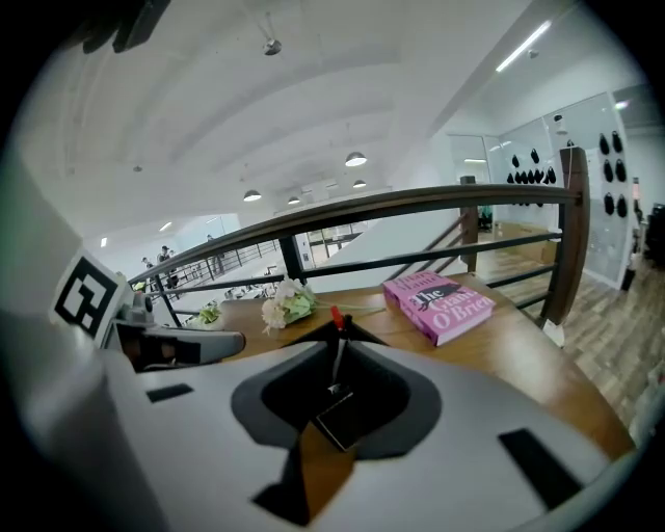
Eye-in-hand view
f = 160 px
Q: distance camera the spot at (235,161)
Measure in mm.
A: 3364 mm.
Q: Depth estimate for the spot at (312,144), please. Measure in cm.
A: 357.2 cm.
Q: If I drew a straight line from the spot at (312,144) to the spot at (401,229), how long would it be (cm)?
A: 358.3 cm.
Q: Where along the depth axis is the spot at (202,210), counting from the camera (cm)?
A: 344.2 cm.
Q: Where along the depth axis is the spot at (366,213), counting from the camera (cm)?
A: 49.7 cm.
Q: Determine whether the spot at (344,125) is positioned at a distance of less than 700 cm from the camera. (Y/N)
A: Y.
